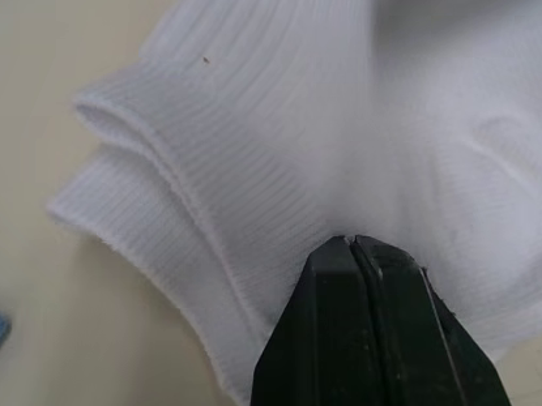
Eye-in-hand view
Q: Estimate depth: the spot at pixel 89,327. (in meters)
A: 0.109 m.
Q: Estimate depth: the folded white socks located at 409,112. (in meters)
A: 0.103 m.
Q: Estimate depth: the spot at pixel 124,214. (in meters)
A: 0.083 m.
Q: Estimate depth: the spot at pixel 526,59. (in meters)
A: 0.102 m.
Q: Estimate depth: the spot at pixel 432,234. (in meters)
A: 0.095 m.
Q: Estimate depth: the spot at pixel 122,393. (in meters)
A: 0.102 m.
